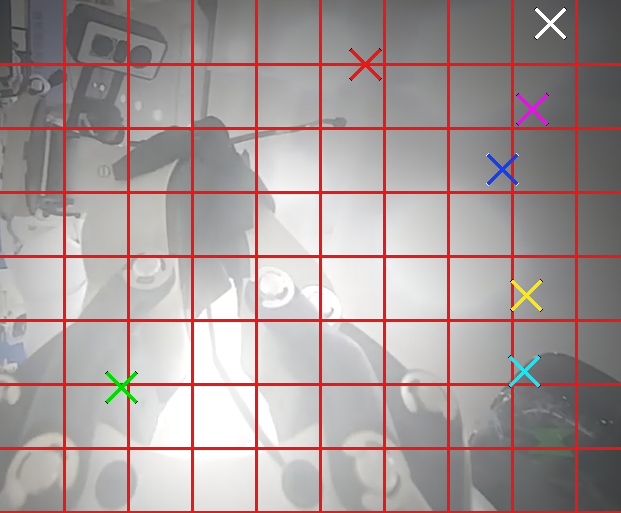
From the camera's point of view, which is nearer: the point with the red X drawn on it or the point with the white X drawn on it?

the point with the white X drawn on it

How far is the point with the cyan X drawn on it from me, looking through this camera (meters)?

0.66 m

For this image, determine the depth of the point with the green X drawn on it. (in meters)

0.08 m

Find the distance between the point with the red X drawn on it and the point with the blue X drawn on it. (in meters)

1.84 m

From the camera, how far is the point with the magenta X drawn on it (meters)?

4.24 m

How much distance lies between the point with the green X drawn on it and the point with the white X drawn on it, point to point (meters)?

4.98 m

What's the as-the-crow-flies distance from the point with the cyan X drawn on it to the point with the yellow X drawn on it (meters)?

4.21 m

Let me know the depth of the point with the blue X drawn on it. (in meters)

4.45 m

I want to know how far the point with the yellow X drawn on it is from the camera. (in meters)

4.55 m

